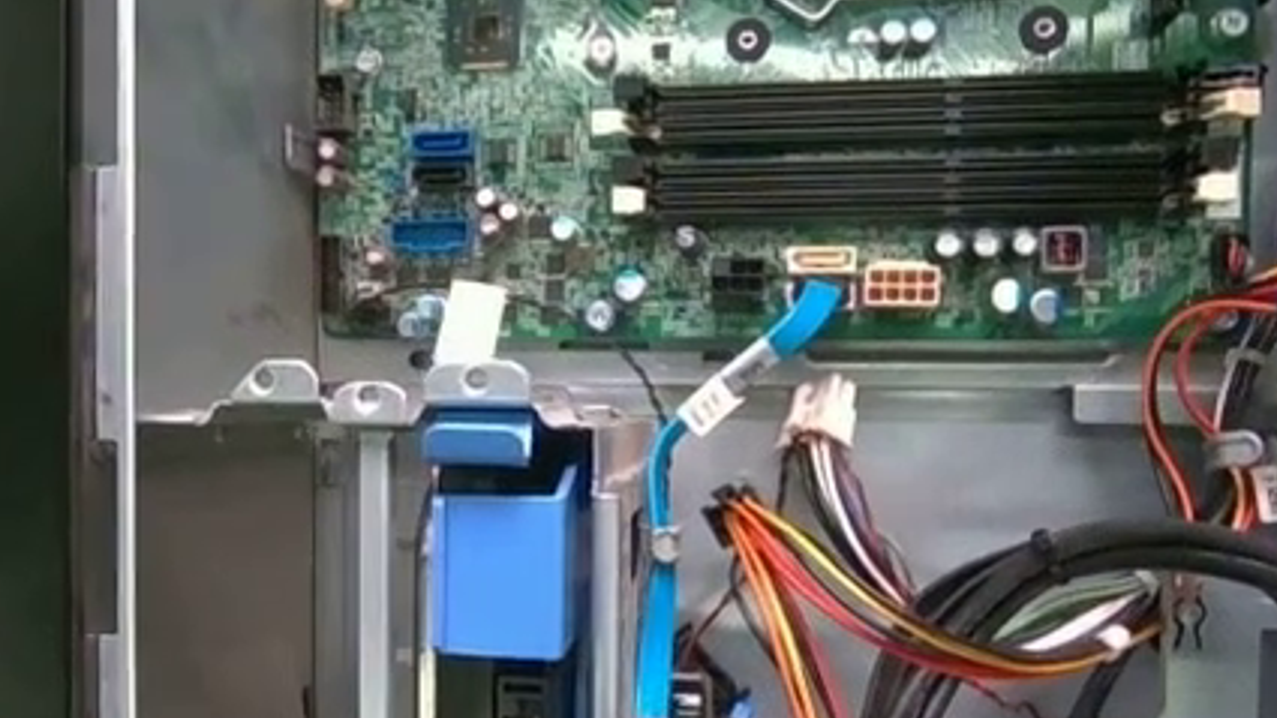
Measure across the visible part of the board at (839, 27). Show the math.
Actual size ≈ 24.6 cm
Edges: (323, 27), (1257, 27)
Size in the image = 1257 − 323 = 934 px
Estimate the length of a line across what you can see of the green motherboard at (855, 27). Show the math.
Actual size ≈ 24.6 cm
Edges: (323, 27), (1257, 27)
Size in the image = 1257 − 323 = 934 px
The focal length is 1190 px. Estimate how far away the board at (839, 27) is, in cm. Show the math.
Distance from the camera = focal length × actual size ÷ size in the image = 1190 × 24.6 ÷ 934 = 31.3 cm
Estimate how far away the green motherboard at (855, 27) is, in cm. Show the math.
Distance from the camera = focal length × actual size ÷ size in the image = 1190 × 24.6 ÷ 934 = 31.3 cm
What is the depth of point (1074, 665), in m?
0.261
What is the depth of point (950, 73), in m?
0.311
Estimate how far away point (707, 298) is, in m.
0.324
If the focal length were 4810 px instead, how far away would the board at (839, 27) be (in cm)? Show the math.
Distance from the camera = focal length × actual size ÷ size in the image = 4810 × 24.6 ÷ 934 = 126.7 cm
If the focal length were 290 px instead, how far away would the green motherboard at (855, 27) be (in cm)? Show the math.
Distance from the camera = focal length × actual size ÷ size in the image = 290 × 24.6 ÷ 934 = 7.6 cm
